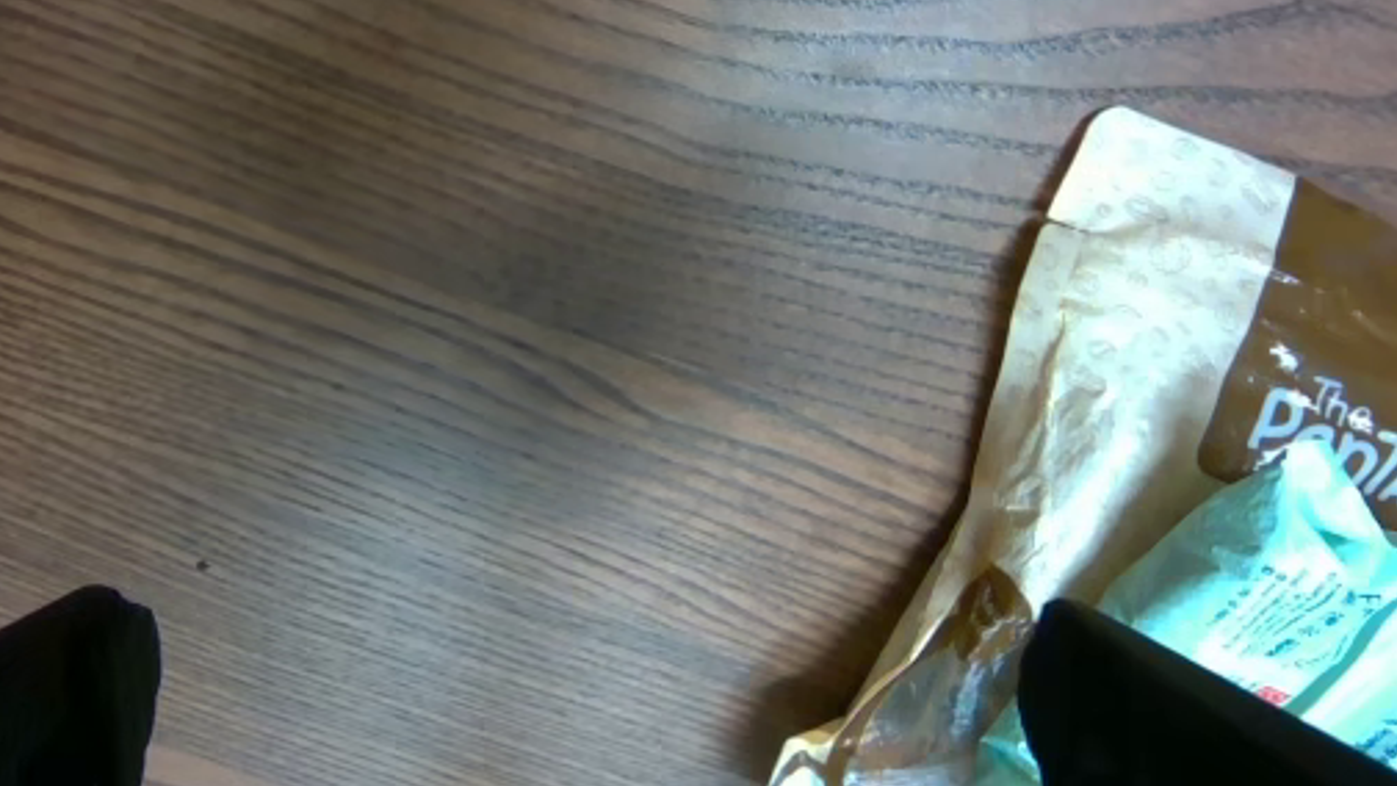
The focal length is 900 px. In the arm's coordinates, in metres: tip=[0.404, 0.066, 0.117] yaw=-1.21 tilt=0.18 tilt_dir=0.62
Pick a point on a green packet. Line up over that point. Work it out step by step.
Green packet: at (1301, 599)
Where the gripper would land: (597, 320)
Error right in the image ~ 0.127 m
Error up in the image ~ -0.031 m
Image right, in the arm's axes = (cos(yaw), sin(yaw)) = (cos(-1.21), sin(-1.21)) = (0.353, -0.936)
Image up, in the arm's axes = (-sin(yaw), cos(yaw)) = (0.936, 0.353)
Move = error right * image right + error up * image up = 0.127 * (0.353, -0.936) + (-0.031) * (0.936, 0.353) = (0.016, -0.130) m
Target = tip + move = (0.404, 0.066) + (0.016, -0.130) = (0.420, -0.064) m
Distance to move = sqrt(0.016**2 + (-0.130)**2) = 0.131 m
Lined up to begin with (within 0.02 m)? 0.131 >= 0.02, so no
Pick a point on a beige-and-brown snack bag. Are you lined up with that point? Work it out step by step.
Beige-and-brown snack bag: at (1232, 325)
Where the gripper would land: (597, 320)
Error right in the image ~ 0.134 m
Error up in the image ~ 0.008 m
Image right, in the arm's axes = (cos(yaw), sin(yaw)) = (cos(-1.21), sin(-1.21)) = (0.353, -0.936)
Image up, in the arm's axes = (-sin(yaw), cos(yaw)) = (0.936, 0.353)
Move = error right * image right + error up * image up = 0.134 * (0.353, -0.936) + 0.008 * (0.936, 0.353) = (0.055, -0.123) m
Target = tip + move = (0.404, 0.066) + (0.055, -0.123) = (0.459, -0.057) m
Distance to move = sqrt(0.055**2 + (-0.123)**2) = 0.135 m
Lined up (within 0.02 m)? 0.135 >= 0.02, so no
